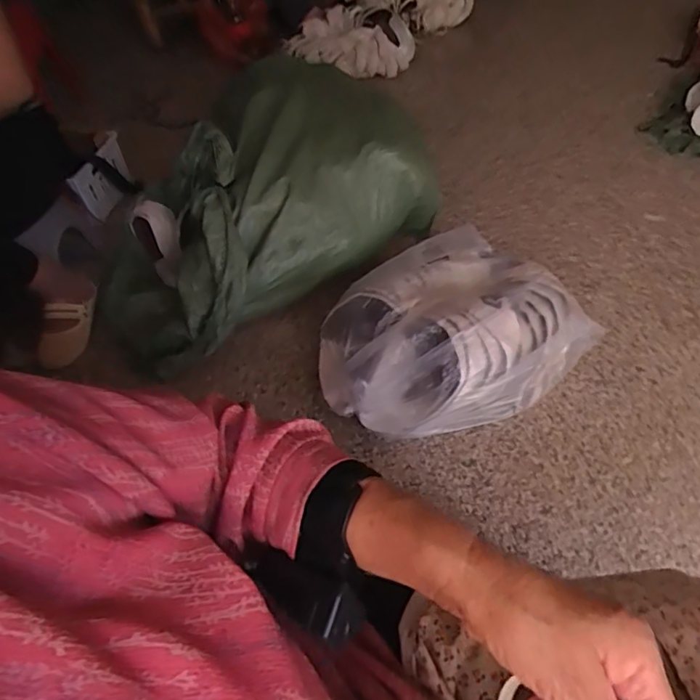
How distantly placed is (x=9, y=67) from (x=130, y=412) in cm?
93.9

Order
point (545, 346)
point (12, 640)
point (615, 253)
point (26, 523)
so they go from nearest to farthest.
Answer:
1. point (12, 640)
2. point (26, 523)
3. point (545, 346)
4. point (615, 253)

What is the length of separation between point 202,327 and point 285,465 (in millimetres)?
735

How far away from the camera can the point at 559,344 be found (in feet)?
2.921

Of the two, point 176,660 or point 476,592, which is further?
point 476,592

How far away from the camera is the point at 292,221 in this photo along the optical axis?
977 millimetres

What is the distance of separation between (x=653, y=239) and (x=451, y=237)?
20.72 inches

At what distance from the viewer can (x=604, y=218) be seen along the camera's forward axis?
124.4cm

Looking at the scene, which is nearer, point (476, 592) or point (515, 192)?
point (476, 592)

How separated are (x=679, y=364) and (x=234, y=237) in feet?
2.821

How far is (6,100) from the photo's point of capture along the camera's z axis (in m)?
0.929

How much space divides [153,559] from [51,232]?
3.740 feet

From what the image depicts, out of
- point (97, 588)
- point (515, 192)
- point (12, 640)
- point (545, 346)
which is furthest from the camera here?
point (515, 192)

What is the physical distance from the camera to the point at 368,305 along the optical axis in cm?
92.0

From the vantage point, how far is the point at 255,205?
98.3cm

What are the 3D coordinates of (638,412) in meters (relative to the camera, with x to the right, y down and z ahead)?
(0.511, 0.110, 0.938)

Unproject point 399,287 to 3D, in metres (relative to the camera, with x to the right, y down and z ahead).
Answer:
(0.088, -0.109, 0.933)

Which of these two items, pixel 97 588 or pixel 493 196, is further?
pixel 493 196

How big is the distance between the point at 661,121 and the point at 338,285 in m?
1.030

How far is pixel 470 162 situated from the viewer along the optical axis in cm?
136.2

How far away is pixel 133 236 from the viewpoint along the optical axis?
119.6 cm

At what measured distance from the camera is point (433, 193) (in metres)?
1.123

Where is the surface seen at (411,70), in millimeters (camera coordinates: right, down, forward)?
(186, -847, 1604)
